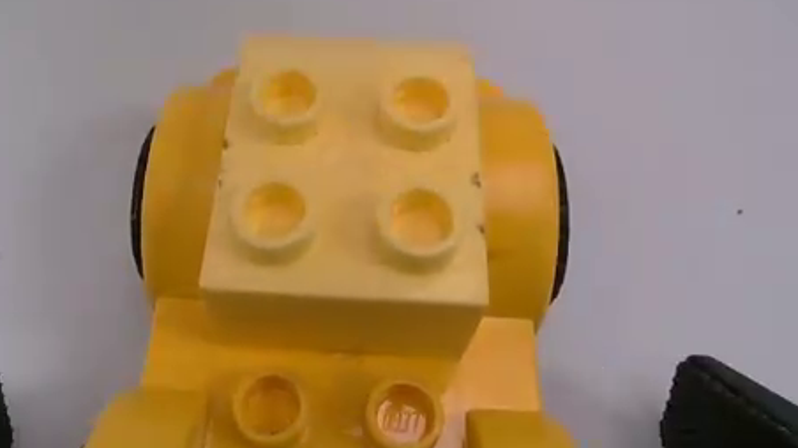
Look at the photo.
shift to point the gripper at the yellow block located at (345,238)	right: 0.0 inches / up: 1.1 inches
